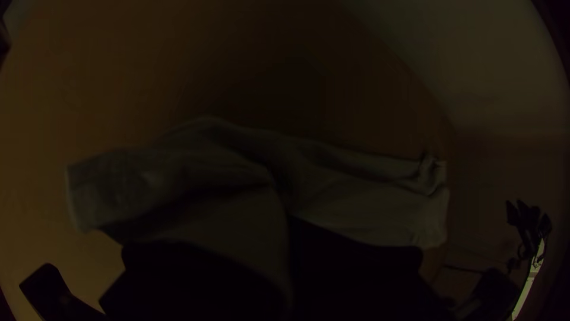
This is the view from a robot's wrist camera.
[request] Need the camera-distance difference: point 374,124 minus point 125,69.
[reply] About 13.4 cm.
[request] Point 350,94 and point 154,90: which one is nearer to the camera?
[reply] Point 154,90.
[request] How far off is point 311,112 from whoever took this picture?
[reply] About 19.2 cm.
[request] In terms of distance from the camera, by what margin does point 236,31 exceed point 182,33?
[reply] About 2.3 cm.
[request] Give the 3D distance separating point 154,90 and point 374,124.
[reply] About 25.2 cm.
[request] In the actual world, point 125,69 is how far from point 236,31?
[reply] About 10.1 cm.
